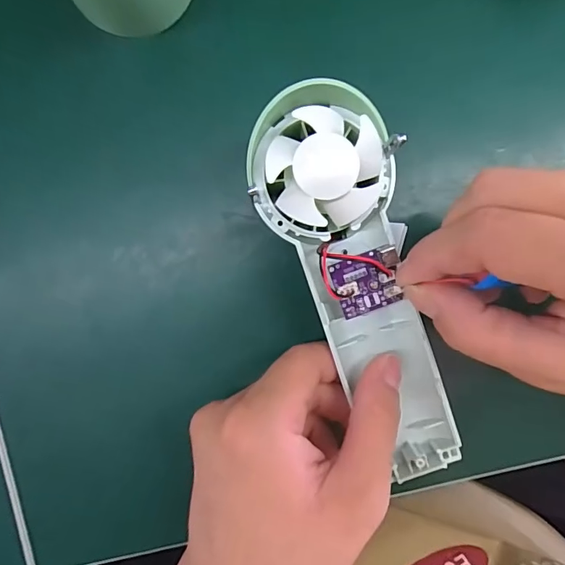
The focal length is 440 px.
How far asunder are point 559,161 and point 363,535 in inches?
7.76

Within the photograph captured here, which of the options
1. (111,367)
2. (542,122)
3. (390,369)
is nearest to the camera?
(390,369)

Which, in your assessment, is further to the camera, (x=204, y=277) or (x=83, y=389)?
(x=204, y=277)

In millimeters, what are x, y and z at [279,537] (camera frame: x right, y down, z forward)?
(-1, 89, 153)

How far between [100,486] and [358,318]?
0.823ft

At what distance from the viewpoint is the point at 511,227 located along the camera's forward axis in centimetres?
13.7

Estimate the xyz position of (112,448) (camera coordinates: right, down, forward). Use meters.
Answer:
(-0.129, 0.125, 0.332)

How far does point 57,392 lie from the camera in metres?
0.278

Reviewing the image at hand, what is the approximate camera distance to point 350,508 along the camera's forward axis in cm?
16.1

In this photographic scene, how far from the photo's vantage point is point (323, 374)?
7.56 inches

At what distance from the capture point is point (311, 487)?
0.162m

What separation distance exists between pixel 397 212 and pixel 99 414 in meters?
0.249

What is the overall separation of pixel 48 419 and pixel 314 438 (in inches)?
6.88

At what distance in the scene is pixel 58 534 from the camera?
0.297 metres

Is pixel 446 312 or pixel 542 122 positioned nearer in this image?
pixel 446 312

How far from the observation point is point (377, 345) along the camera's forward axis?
0.204 metres

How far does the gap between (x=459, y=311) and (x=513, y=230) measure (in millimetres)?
39

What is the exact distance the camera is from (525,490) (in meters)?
0.359

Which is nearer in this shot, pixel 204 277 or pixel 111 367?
pixel 111 367

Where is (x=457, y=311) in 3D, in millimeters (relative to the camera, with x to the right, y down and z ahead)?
(66, 11, 164)

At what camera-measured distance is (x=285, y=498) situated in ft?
0.502

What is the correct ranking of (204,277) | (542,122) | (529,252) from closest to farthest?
(529,252)
(542,122)
(204,277)

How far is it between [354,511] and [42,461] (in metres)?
0.213
